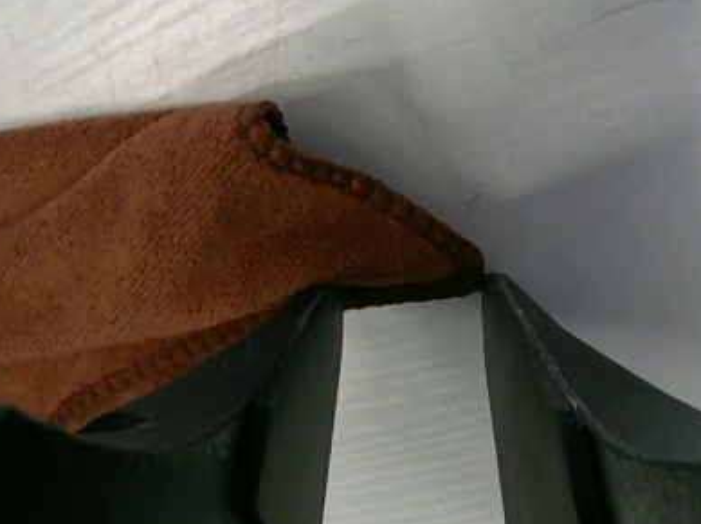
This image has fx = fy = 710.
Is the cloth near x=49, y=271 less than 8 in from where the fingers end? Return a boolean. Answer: true
